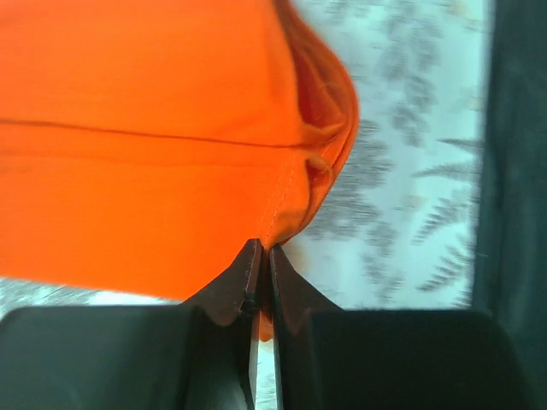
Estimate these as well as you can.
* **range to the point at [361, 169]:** 22cm.
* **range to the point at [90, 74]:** 25cm.
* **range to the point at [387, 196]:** 22cm.
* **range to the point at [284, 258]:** 12cm.
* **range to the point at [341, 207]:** 22cm.
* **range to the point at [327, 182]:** 20cm.
